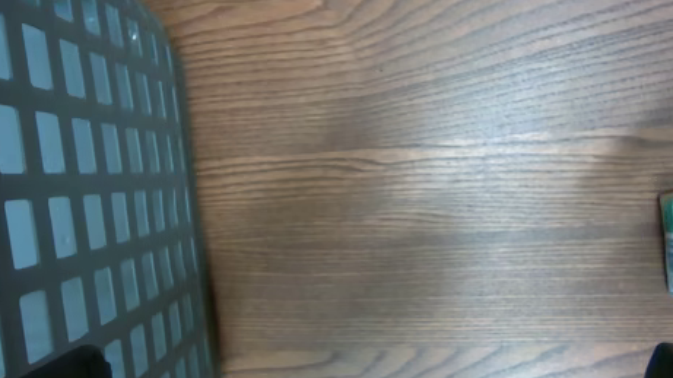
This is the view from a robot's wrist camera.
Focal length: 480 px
Camera distance of the spot at x=672, y=45?
13.0 inches
From the camera, how far is the spot at x=177, y=89?
14.3 inches
Please estimate how far the spot at x=672, y=45 lies from the spot at x=311, y=215.
11.6 inches
From where the camera is, is the spot at x=48, y=161 the more distant one compared to the spot at x=3, y=289? Write 1 for yes and 0 for no.
1
What's the depth to the spot at x=311, y=215?
14.9 inches
Is the spot at x=330, y=133 in excess of 30 inches from the lens? Write 1 for yes and 0 for no.
0
